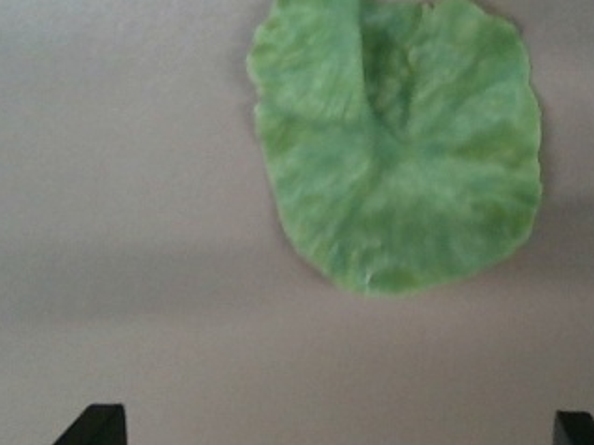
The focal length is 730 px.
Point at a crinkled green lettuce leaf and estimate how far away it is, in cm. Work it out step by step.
Location: (400, 107)
Opposite edges: (256, 118), (527, 58)
Span in pixels = √((527 − 256)² + (118 − 58)²) = 278 px
Real span ≈ 10.2 cm
Distance from the camera = focal length × real span / span in pixels = 730 × 10.2 / 278 = 26.8 cm
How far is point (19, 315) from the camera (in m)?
0.296
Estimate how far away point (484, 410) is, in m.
0.304
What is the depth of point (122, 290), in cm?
29.3
